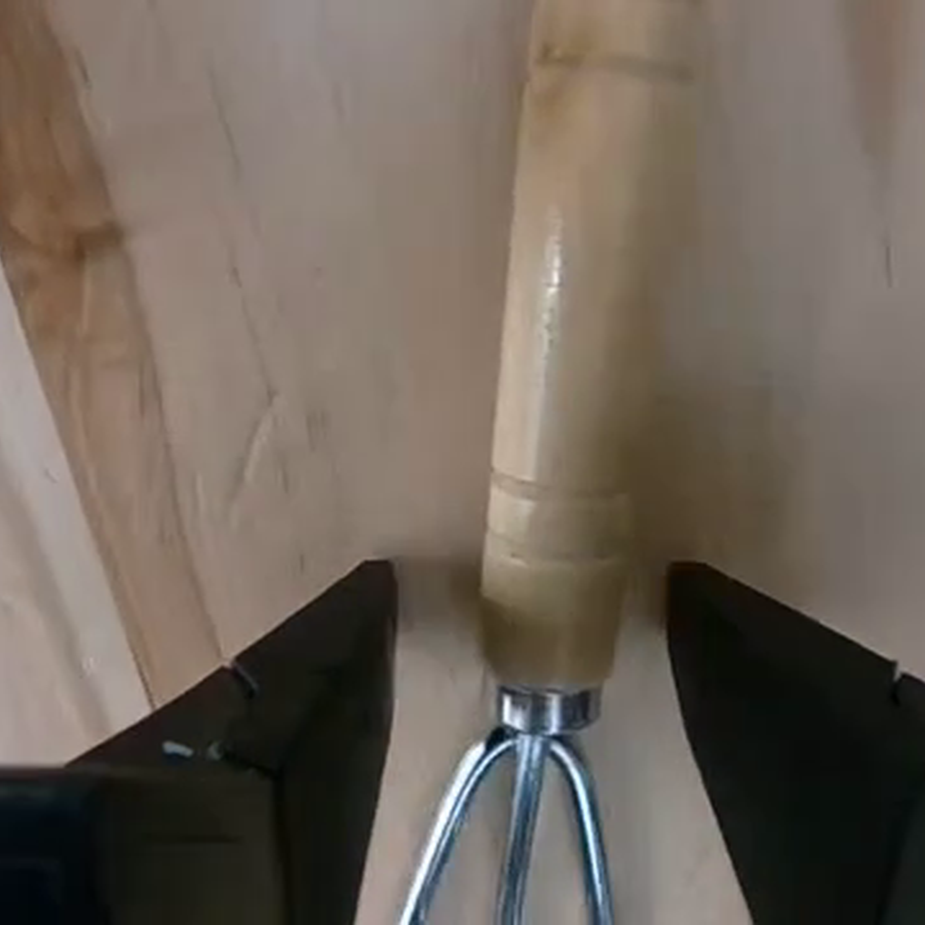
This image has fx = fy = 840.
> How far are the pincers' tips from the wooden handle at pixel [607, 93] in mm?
63
